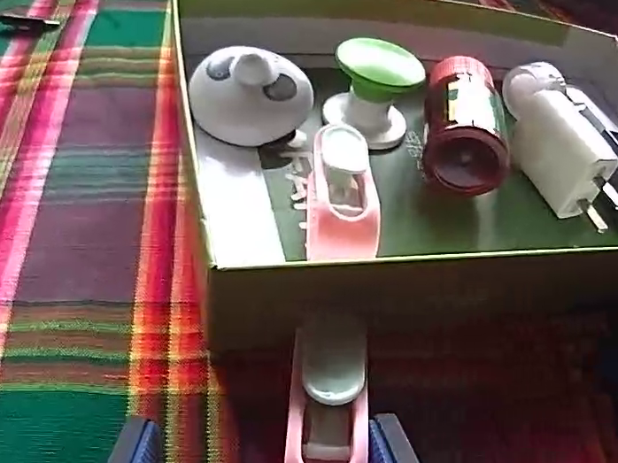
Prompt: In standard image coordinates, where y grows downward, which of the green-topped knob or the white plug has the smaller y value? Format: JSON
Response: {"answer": "the green-topped knob"}

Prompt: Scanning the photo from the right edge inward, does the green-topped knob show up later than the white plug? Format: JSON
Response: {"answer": "yes"}

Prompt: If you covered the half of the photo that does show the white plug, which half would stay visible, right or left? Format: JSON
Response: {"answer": "left"}

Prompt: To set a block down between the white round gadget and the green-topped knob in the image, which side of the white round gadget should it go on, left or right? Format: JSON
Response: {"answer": "right"}

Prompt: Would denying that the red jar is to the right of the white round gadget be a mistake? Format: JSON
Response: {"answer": "yes"}

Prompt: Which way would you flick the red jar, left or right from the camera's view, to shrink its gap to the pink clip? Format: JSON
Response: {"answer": "left"}

